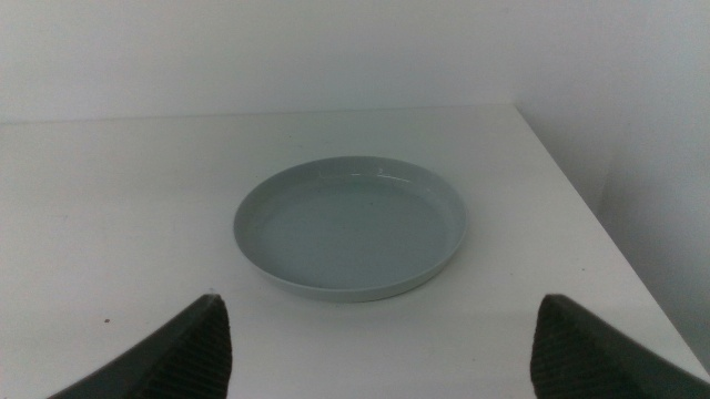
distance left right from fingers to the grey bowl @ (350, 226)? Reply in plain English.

My estimate is 12 millimeters left.

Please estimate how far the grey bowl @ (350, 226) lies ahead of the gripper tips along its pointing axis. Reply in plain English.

274 millimeters or so.

